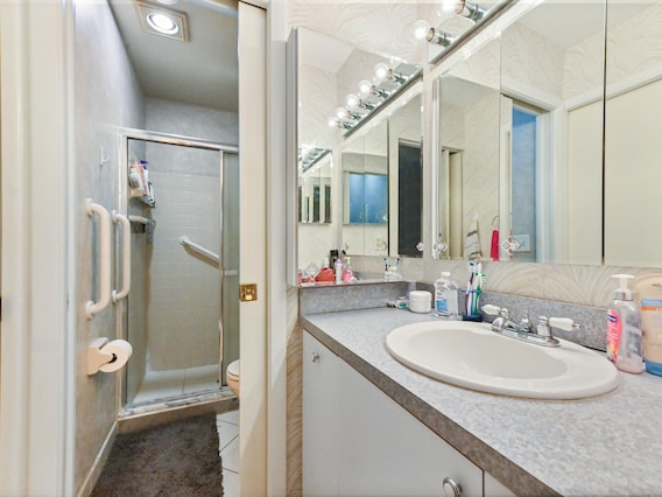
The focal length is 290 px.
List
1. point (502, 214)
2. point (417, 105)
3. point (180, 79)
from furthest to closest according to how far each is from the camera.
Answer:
point (180, 79) > point (417, 105) > point (502, 214)

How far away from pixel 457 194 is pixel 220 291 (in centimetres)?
193

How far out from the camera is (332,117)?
124 centimetres

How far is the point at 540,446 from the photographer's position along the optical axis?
371mm

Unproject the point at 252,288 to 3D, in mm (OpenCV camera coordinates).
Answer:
(-307, 157, 1133)

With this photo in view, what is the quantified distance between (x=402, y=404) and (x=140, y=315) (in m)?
2.41

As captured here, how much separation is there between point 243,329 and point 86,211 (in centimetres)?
86

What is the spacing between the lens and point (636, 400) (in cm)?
50

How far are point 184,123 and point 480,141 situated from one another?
8.17 ft

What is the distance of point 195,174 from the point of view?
8.49 feet

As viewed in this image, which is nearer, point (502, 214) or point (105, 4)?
point (502, 214)

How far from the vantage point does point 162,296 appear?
8.07 ft

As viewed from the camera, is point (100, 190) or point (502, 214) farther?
point (100, 190)

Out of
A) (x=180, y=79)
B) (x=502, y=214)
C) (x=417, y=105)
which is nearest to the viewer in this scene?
(x=502, y=214)

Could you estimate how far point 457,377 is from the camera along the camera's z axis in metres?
0.54

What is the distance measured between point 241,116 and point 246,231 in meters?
0.44

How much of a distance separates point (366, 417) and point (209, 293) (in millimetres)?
2243

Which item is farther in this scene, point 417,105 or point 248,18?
point 417,105

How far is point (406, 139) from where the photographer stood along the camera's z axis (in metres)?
1.35

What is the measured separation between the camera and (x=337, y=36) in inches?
48.4

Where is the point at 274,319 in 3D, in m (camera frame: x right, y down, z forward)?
(-0.22, 0.27, 1.12)

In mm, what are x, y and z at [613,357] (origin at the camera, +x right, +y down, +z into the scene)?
(633, 244, 647)

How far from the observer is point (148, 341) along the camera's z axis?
7.71 ft
